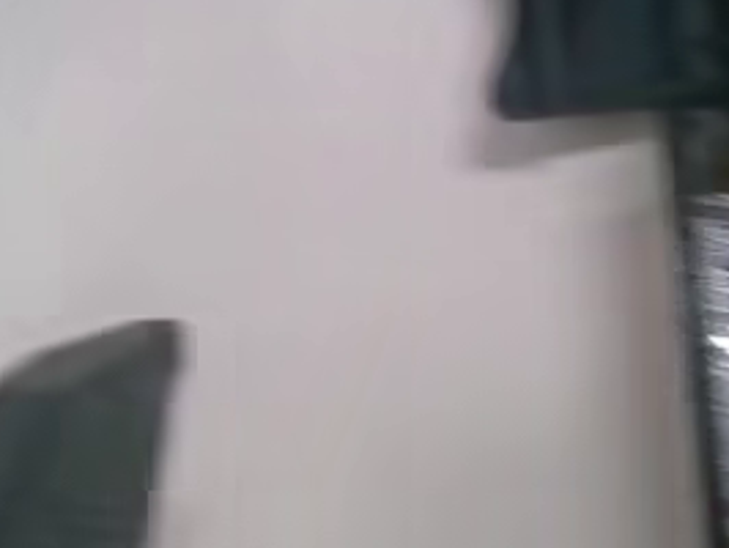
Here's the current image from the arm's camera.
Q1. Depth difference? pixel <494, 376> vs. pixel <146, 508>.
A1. About 0.021 m

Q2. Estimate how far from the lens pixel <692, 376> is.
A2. About 0.103 m

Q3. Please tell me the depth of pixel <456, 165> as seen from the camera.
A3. About 0.127 m

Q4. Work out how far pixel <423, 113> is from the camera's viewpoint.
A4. About 0.132 m

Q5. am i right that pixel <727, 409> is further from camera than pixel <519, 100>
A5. No

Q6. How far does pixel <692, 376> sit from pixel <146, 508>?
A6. About 0.052 m

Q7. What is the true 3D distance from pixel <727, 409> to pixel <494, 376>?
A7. About 0.025 m

